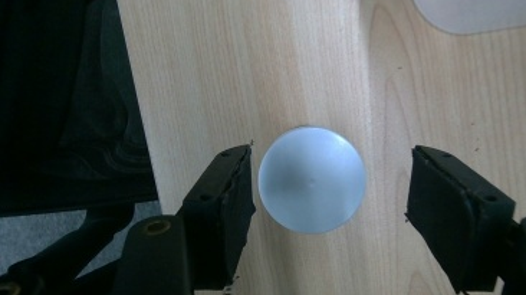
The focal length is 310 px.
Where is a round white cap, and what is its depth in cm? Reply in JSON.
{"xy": [312, 179], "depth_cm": 11.7}
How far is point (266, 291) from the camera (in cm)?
17.6
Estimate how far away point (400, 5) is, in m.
0.163
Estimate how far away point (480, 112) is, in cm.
16.8
